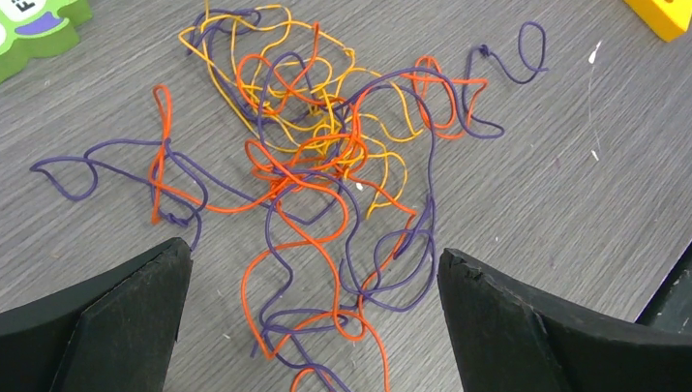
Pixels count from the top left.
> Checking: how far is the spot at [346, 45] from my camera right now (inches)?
That's 11.0in.
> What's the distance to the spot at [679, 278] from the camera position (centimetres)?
I'd say 30.9cm.
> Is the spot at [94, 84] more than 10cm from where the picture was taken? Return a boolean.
True
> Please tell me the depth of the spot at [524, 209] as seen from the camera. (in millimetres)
287mm or so.
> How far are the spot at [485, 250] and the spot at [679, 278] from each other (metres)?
It's about 0.157m.
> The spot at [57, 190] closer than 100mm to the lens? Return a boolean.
False
